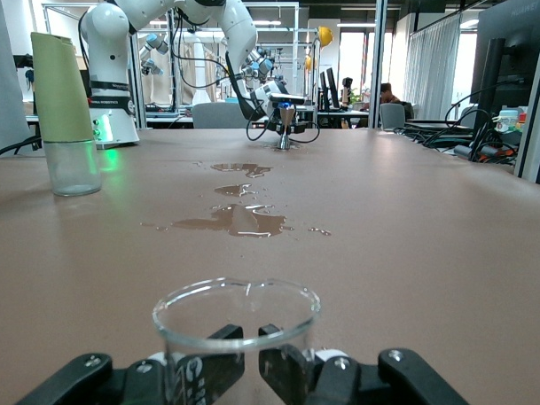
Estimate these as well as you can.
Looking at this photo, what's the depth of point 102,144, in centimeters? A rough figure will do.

About 104 cm.

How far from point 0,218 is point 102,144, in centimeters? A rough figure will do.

Estimated: 65 cm.

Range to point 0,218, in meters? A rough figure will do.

About 0.45 m from the camera.

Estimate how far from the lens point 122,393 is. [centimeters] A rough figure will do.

Its depth is about 10 cm.

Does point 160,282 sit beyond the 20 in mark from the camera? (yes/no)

No

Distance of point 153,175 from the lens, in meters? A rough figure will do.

About 0.69 m from the camera.

